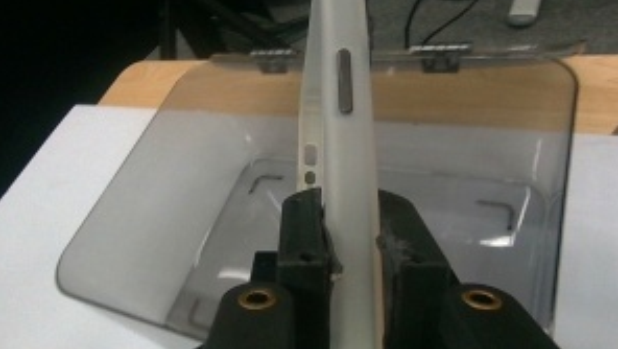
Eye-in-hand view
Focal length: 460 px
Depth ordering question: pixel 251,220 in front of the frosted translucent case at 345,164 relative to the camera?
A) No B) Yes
A) No
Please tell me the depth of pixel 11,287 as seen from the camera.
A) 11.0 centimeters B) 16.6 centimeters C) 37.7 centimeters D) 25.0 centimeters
C) 37.7 centimeters
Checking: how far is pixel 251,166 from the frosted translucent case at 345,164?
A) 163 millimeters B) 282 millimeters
B) 282 millimeters
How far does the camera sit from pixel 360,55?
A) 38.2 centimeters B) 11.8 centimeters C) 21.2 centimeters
B) 11.8 centimeters
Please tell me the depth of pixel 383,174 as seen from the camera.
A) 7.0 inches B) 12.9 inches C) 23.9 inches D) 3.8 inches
B) 12.9 inches
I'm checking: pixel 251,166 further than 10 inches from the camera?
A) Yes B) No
A) Yes
